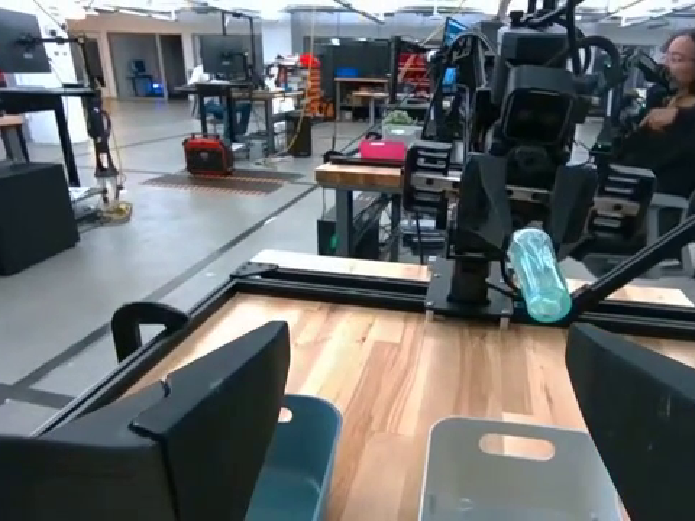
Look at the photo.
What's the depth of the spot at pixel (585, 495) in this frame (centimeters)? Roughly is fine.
35 centimeters
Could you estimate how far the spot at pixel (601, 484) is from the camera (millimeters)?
333 millimeters
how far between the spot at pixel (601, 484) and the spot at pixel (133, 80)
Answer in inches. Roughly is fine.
248 inches
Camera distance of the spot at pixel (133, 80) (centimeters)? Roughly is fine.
561 centimeters
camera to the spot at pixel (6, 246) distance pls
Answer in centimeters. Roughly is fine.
297 centimeters
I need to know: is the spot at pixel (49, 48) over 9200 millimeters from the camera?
No
